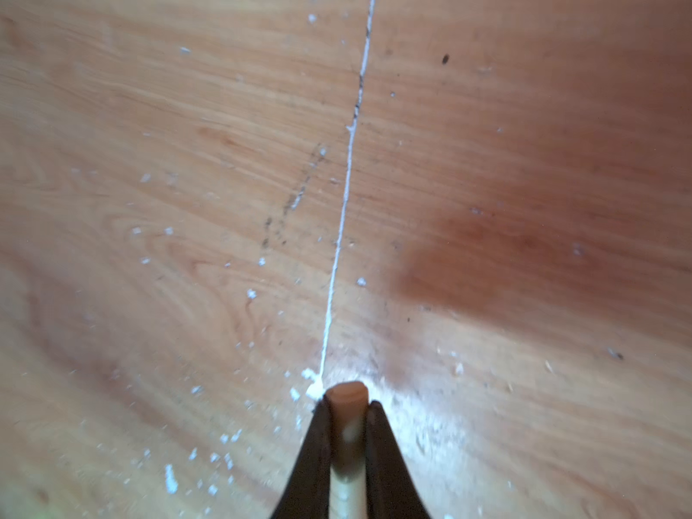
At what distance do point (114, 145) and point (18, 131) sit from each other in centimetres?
10.2

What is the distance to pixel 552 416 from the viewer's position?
116mm

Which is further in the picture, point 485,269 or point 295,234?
point 295,234

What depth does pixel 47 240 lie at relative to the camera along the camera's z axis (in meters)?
0.217

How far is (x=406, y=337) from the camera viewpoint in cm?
13.2

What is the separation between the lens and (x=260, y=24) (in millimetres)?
134

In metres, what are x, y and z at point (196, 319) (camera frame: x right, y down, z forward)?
(-0.089, 0.033, 0.176)

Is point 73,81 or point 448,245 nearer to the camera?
point 448,245

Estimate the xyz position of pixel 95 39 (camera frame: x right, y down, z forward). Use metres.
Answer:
(-0.149, -0.123, 0.172)

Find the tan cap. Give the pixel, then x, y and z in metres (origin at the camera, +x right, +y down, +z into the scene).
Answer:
(347, 396), at (0.001, 0.038, 0.087)

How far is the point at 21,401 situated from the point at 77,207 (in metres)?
0.194

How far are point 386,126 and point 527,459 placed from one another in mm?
143

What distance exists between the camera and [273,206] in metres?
0.146

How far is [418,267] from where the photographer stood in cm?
12.6

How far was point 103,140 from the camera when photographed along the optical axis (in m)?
0.182

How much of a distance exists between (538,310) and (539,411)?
1.56 inches

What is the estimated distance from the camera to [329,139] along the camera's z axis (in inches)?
5.16

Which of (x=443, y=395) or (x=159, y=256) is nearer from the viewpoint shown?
(x=443, y=395)
